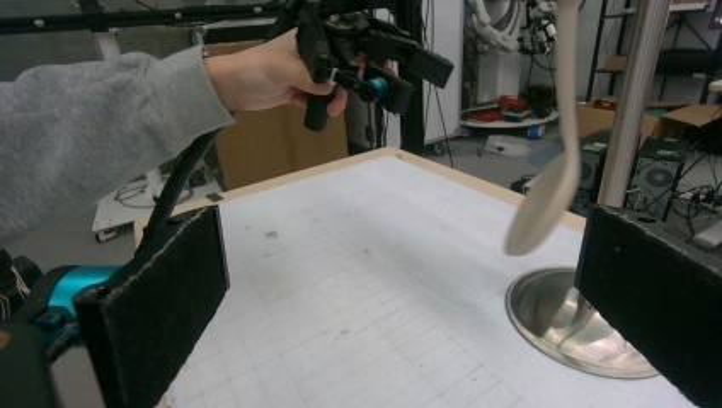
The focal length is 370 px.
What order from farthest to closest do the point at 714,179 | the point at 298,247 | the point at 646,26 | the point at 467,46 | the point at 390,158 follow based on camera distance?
the point at 467,46
the point at 714,179
the point at 390,158
the point at 298,247
the point at 646,26

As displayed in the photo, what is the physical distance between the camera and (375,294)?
0.409 metres

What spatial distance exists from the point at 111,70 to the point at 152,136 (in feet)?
0.193

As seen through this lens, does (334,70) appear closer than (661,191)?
Yes

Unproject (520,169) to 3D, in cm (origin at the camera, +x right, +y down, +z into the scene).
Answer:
(105.6, -23.6, 242.5)

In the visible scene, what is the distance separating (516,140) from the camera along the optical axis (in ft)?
9.618

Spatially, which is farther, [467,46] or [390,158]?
[467,46]

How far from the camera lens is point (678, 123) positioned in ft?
7.280

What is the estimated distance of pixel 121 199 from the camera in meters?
2.226

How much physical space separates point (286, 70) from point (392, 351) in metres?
0.266

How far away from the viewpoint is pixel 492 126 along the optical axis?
2.912m

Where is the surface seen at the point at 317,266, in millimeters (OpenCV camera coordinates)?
(-53, 78, 470)

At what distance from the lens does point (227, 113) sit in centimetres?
33.0

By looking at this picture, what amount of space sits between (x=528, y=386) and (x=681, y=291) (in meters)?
0.272

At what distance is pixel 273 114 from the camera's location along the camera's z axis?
1997 mm

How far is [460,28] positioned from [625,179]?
258.6 centimetres

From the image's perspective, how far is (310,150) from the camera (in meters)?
2.173

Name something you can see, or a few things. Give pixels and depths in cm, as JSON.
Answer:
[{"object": "gridded mat", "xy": [358, 281], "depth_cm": 43.5}, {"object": "steel post", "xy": [636, 92], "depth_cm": 26.2}]
